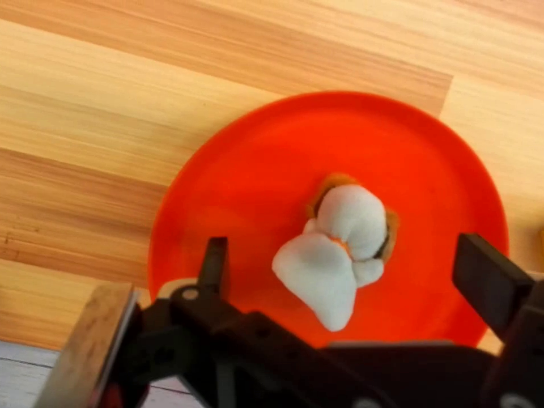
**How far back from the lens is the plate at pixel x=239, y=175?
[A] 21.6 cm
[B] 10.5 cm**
A

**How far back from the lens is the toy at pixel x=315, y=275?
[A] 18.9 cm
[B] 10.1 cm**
A

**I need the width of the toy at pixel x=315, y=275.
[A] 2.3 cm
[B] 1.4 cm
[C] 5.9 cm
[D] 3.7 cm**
C

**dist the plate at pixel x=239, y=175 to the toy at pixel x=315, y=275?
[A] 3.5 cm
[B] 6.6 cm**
B

